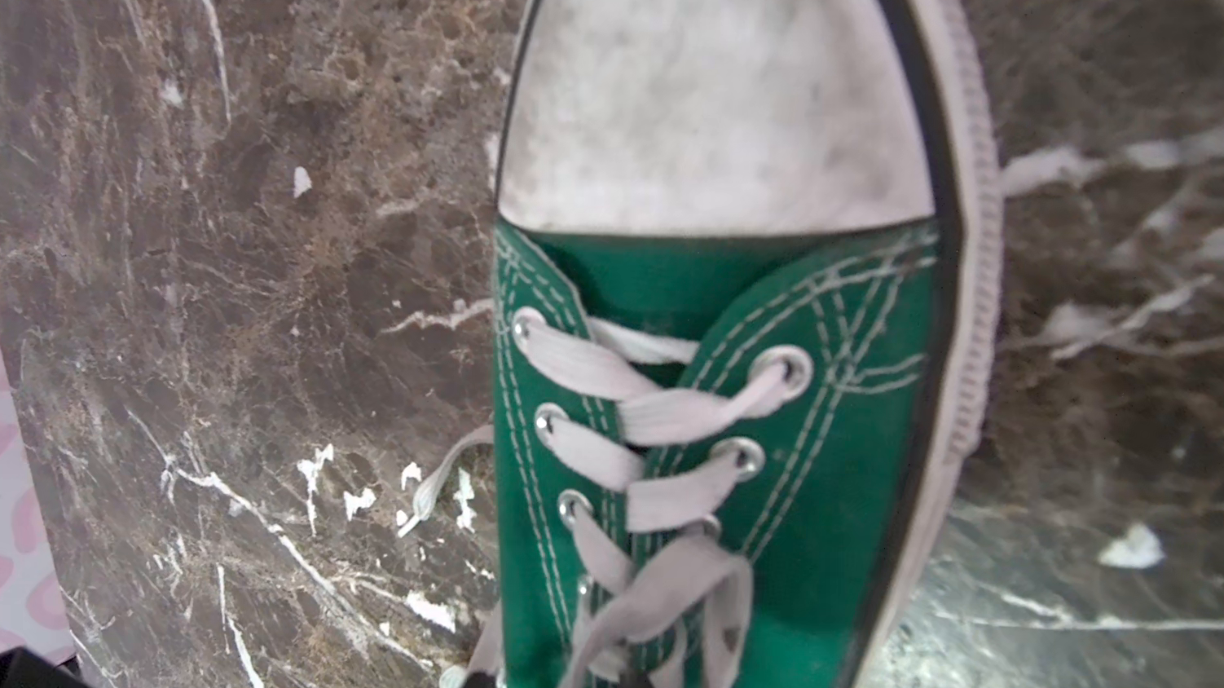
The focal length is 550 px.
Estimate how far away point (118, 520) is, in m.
0.35
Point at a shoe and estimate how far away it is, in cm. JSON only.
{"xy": [750, 203], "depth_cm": 7.9}
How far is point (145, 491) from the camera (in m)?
0.32
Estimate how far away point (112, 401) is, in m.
0.31
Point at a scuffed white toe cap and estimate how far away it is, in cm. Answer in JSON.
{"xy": [713, 108], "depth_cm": 7.8}
